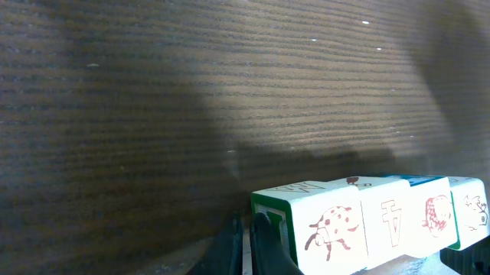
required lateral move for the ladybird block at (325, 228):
right
